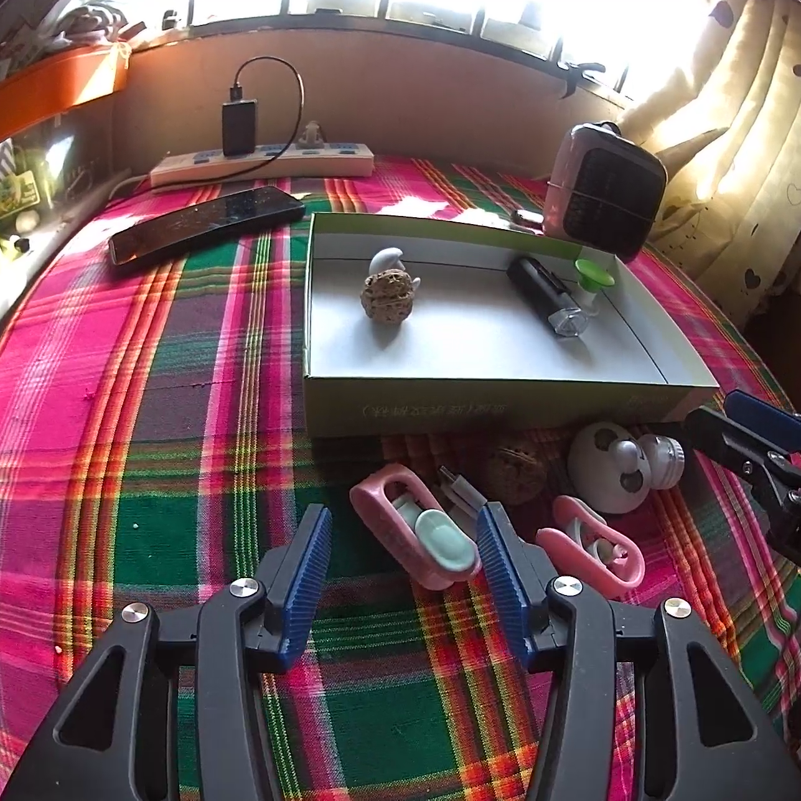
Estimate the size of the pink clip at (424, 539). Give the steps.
Real span ≈ 4.4 cm
Edge pixels: (370, 475), (458, 580)
Apparent span = √((458 − 370)² + (580 − 475)²) = 137 px
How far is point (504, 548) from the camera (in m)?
0.093
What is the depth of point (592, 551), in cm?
13.0
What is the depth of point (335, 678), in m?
0.102
